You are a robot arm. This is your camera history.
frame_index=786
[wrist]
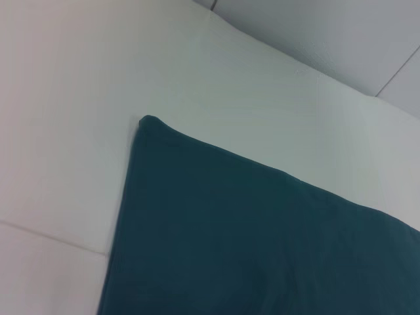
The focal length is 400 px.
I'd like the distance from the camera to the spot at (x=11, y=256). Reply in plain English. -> Roughly 259 millimetres.
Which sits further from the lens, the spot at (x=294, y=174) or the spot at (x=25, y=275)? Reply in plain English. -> My answer is the spot at (x=294, y=174).
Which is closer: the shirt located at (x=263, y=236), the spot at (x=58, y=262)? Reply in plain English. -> The spot at (x=58, y=262), by the look of it.
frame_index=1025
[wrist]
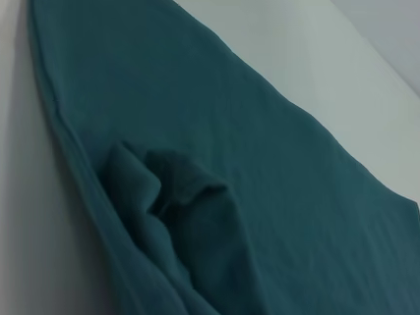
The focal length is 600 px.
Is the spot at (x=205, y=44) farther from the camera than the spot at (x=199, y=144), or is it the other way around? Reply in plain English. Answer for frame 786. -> The more distant is the spot at (x=205, y=44).
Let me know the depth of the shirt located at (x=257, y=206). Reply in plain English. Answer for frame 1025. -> Its depth is about 423 millimetres.
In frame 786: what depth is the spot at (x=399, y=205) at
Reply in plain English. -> Close to 542 millimetres.
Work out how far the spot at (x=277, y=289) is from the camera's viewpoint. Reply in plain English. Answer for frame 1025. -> About 388 millimetres.
